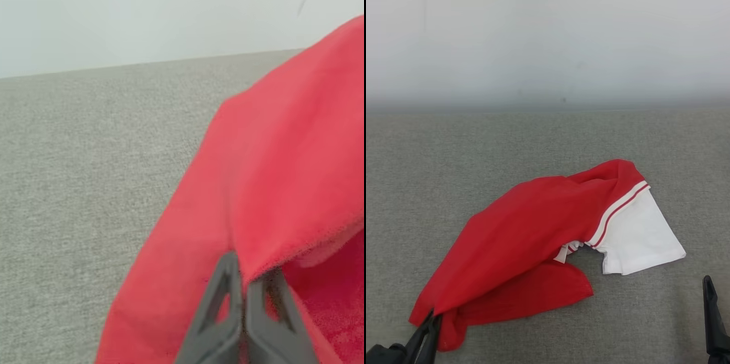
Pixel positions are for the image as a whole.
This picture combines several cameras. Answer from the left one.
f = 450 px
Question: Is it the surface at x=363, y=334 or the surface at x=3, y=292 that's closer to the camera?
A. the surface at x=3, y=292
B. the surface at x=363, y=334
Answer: B

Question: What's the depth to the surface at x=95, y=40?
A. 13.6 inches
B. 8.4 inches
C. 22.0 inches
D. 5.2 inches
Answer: C

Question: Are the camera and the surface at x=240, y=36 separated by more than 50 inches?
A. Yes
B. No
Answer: B

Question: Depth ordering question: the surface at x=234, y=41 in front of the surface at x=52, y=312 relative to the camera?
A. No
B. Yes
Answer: A

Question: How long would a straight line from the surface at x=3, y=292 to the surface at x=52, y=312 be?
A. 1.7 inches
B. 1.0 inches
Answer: B

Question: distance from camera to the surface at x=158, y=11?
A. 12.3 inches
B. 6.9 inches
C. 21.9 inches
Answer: C

